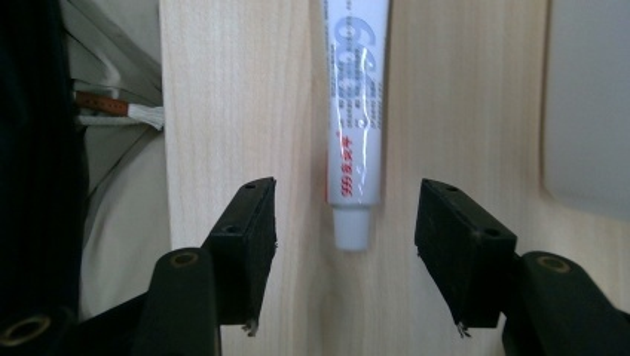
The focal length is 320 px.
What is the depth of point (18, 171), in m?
0.175
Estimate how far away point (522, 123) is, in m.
0.140
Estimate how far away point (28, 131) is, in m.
0.177
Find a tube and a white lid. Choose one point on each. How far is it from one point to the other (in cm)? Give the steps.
Tube: at (355, 18), depth ≈ 12.4 cm
White lid: at (351, 218), depth ≈ 12.6 cm
Gap in the image plane ≈ 7.8 cm
Depth gap = 12.6 - 12.4 = 0.2 cm
Straight-line distance = √(gap in the image plane² + depth gap²) = √(7.8² + 0.2²) = 7.8 cm
